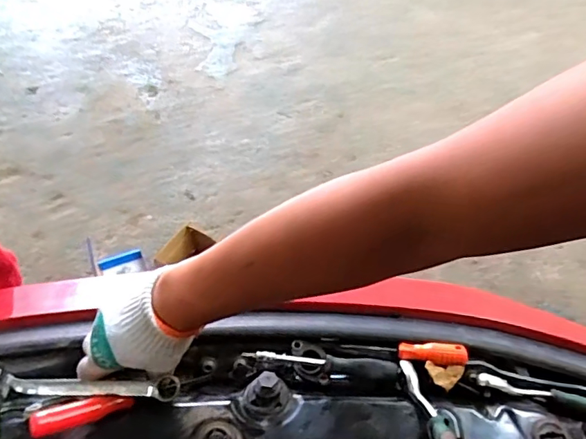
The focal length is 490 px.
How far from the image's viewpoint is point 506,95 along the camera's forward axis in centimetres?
174.0

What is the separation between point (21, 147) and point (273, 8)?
1.02 m

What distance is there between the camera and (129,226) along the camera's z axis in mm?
1435

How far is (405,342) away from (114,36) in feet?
5.34

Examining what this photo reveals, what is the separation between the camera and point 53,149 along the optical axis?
5.061 feet

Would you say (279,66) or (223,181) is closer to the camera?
(223,181)

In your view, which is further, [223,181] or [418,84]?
[418,84]

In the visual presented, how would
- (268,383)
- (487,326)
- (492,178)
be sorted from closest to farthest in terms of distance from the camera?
(492,178), (268,383), (487,326)

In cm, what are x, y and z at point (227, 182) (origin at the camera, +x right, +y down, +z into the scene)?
(-20.0, -11.7, 153.0)

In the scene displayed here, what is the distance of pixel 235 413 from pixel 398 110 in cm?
137.9

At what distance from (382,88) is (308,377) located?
1.40 meters

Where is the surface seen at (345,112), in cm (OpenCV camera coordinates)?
(18.1, -37.0, 167.9)

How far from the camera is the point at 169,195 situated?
1.50 metres

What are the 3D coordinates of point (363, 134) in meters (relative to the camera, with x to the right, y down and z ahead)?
(0.238, -0.289, 1.651)

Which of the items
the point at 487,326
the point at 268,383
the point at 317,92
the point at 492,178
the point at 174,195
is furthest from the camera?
the point at 317,92

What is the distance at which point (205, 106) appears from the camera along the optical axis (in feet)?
5.39

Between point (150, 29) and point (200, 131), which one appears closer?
point (200, 131)

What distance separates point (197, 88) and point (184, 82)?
5.2 cm

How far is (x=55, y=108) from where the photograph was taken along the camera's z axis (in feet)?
5.33

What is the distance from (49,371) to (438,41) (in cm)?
180.7

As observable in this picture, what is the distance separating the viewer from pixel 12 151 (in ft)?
4.98

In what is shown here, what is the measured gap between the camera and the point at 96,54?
5.677ft

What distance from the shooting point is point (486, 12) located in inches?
76.64
